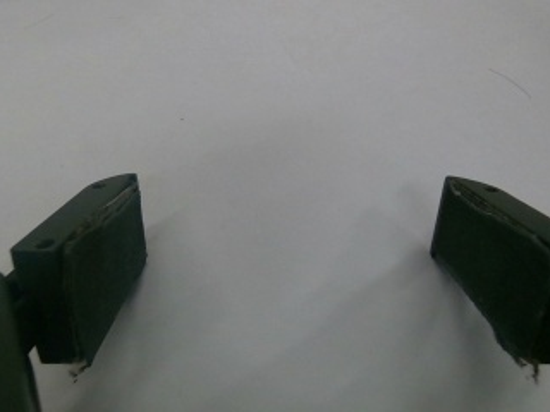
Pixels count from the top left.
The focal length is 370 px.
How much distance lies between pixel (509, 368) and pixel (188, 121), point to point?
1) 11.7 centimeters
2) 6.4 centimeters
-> 1
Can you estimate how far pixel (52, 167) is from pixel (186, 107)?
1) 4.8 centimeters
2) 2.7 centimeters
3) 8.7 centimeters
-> 1
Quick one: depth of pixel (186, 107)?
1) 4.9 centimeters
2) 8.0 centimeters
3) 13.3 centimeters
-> 3
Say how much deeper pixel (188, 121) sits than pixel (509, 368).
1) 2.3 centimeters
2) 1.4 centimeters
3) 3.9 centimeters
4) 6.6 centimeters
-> 3
